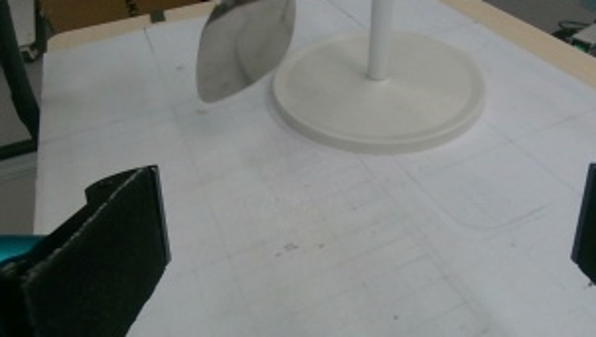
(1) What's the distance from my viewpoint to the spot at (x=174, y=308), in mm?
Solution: Depth: 266 millimeters.
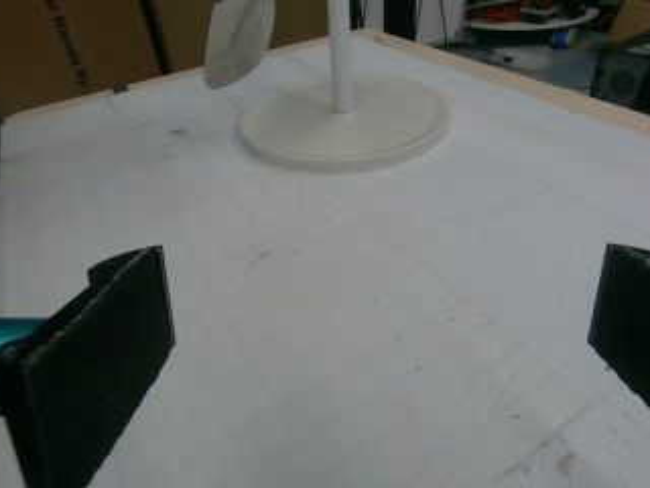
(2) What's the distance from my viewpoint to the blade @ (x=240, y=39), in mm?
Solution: Depth: 346 millimeters.
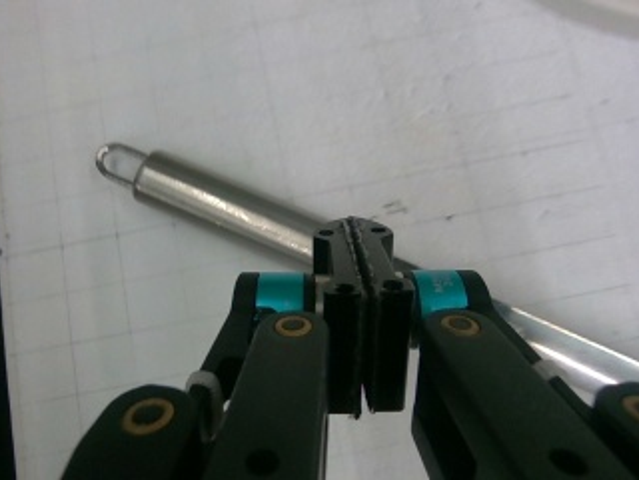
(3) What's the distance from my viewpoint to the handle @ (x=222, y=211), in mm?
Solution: Depth: 166 millimeters.
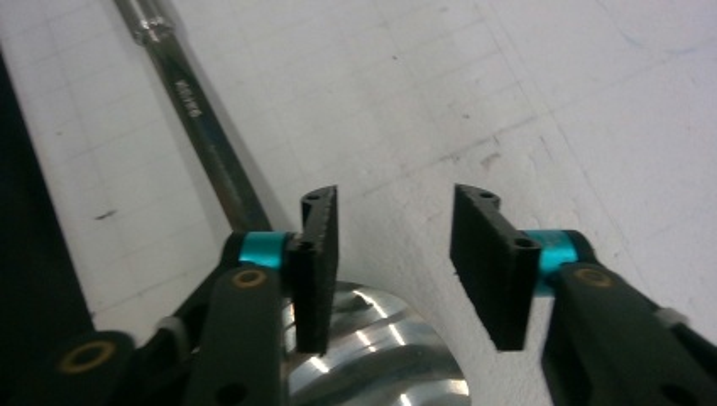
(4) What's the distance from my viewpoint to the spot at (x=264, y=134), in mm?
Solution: Depth: 184 millimeters.
